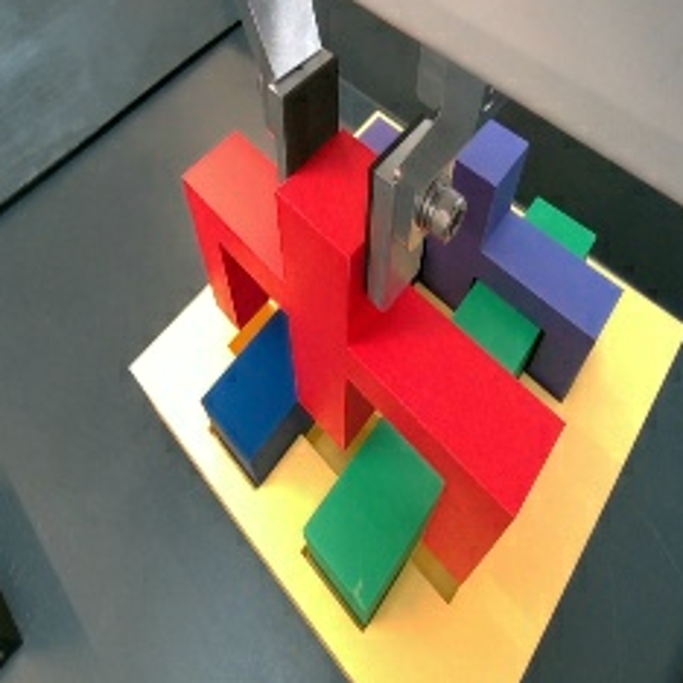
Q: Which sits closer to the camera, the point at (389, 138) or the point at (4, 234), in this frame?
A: The point at (389, 138).
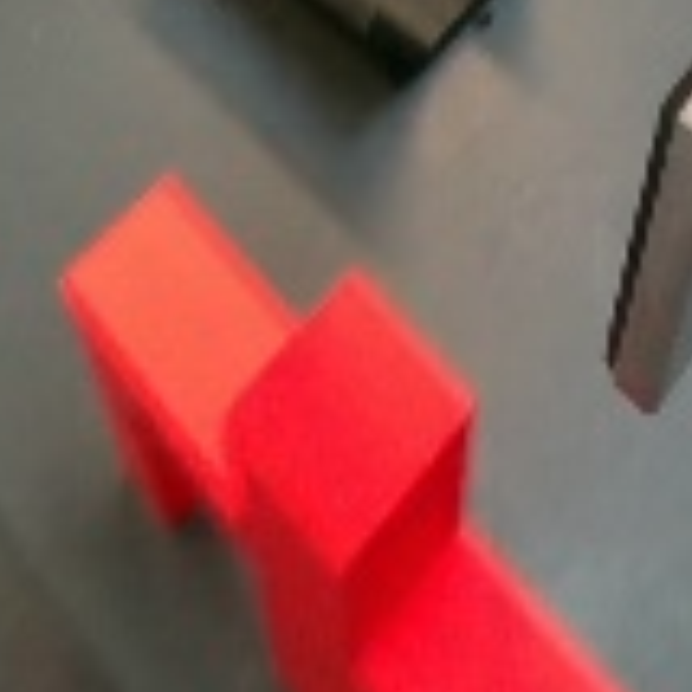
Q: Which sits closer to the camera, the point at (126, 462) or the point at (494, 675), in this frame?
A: The point at (494, 675).
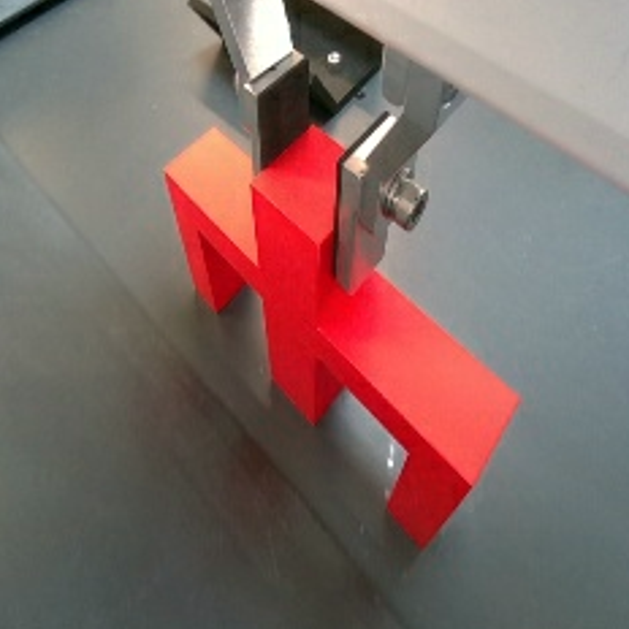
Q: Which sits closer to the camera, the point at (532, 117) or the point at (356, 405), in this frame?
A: The point at (532, 117).
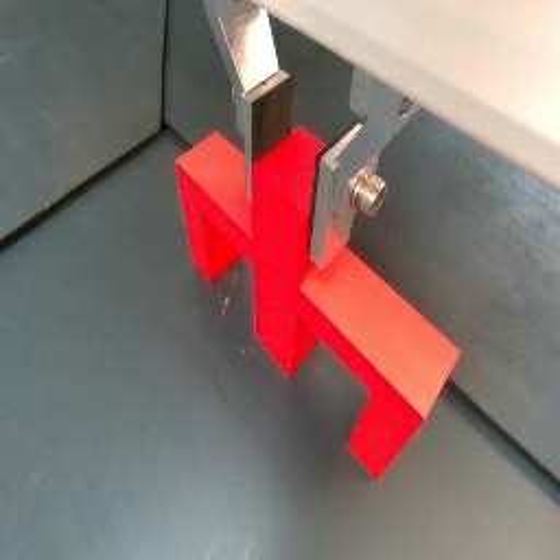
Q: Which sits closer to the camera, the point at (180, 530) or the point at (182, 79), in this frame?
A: The point at (180, 530).
